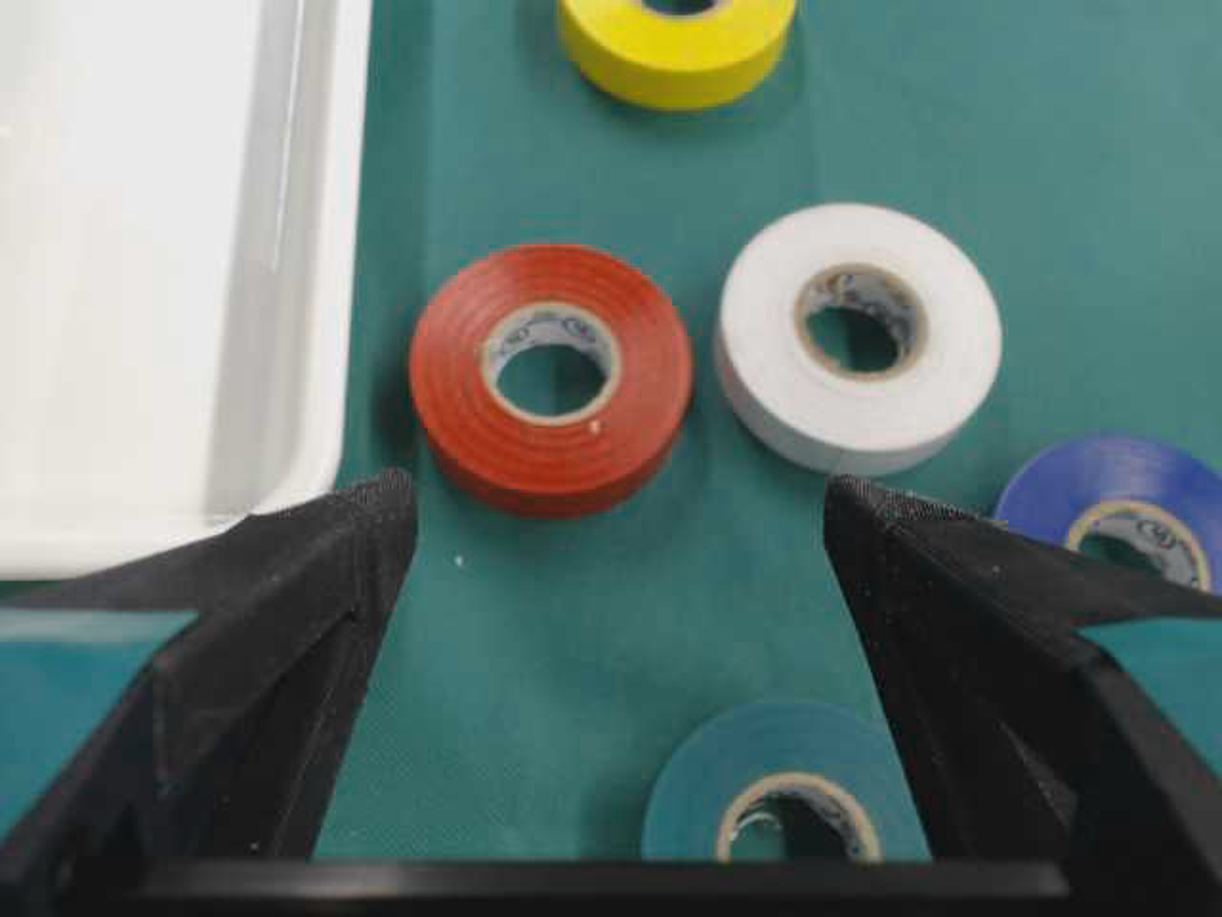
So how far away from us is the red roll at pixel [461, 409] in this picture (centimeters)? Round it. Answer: 32
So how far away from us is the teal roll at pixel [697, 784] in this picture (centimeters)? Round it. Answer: 29
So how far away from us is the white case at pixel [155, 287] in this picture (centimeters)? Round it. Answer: 34
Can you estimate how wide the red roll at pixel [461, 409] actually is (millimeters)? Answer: 74
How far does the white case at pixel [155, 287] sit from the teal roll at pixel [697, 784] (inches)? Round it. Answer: 8
